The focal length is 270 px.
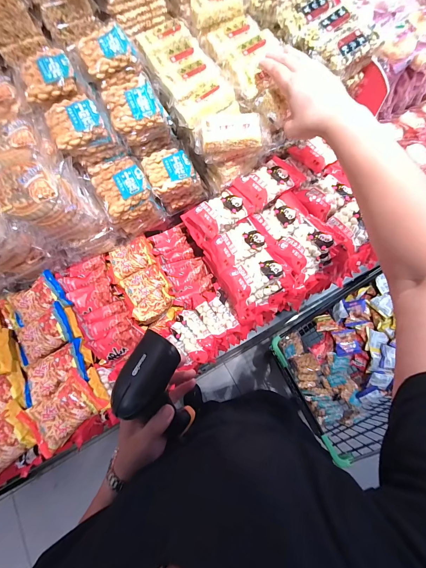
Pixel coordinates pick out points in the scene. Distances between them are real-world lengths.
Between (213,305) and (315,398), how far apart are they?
1.967 feet

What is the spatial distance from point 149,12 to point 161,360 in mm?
568

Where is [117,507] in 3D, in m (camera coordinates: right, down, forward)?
(-0.104, 0.243, 0.301)

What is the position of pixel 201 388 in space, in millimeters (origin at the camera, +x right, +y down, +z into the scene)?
(-58, 530, 1387)

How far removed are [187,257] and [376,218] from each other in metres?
0.358

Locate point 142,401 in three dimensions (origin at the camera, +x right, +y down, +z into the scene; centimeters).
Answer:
(-7.9, 13.0, 30.4)

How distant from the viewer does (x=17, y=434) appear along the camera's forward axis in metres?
0.389

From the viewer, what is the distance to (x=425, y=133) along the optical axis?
0.577 meters

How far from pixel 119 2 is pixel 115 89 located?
0.480 ft

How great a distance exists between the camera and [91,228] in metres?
0.445

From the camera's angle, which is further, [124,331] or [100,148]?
[124,331]

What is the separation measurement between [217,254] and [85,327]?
10.92 inches

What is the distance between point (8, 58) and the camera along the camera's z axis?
403mm

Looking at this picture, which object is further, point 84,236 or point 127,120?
point 84,236

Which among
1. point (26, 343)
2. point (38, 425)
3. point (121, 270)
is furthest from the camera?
point (121, 270)

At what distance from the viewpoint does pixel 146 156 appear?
18.98 inches

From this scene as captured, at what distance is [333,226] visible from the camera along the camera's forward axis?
462 mm

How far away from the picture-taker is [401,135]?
1.969ft

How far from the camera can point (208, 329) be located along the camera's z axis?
1.669 feet

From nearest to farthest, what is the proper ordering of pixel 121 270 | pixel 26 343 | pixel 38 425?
pixel 38 425 → pixel 26 343 → pixel 121 270

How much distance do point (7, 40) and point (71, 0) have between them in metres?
0.111

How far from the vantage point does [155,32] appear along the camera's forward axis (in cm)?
44.8

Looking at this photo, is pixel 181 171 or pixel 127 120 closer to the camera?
pixel 127 120
